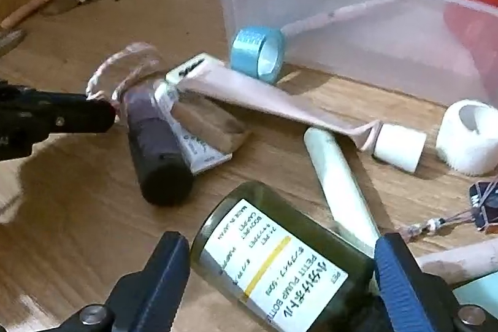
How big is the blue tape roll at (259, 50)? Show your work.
Real size ≈ 3.3 cm
Edge pixels: (252, 77), (262, 26)
Size in pixels = √((262 - 252)² + (77 - 26)²) = 52 px
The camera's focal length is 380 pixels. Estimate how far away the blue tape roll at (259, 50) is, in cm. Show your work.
Depth = focal length · real size / size in pixels = 380 · 3.3 / 52 = 24.1 cm
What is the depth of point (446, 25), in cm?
18.7
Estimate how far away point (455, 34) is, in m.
0.188
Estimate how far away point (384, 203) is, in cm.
17.9
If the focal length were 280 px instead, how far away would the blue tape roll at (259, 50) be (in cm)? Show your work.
Depth = focal length · real size / size in pixels = 280 · 3.3 / 52 = 17.8 cm
